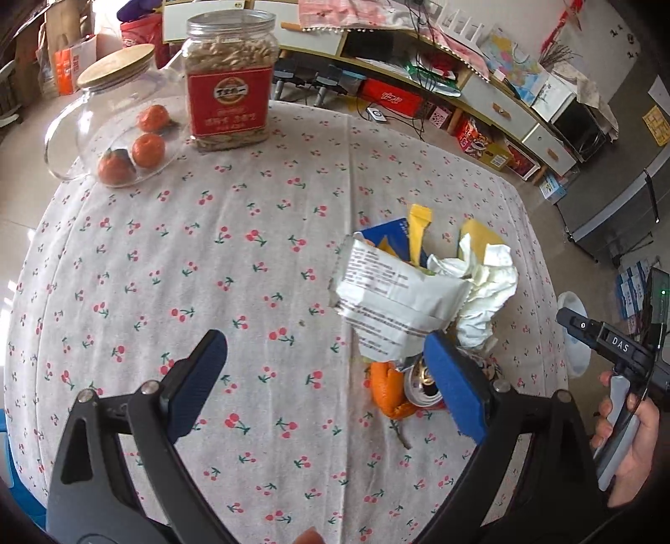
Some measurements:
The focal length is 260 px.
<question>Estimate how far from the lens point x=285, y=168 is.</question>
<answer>0.256 meters</answer>
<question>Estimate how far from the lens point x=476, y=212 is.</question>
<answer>0.320 meters</answer>
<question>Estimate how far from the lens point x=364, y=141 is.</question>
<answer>0.314 meters</answer>
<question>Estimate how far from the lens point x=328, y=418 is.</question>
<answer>0.165 meters</answer>
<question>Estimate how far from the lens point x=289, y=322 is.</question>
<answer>0.192 meters</answer>
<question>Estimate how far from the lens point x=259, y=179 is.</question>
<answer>0.243 meters</answer>
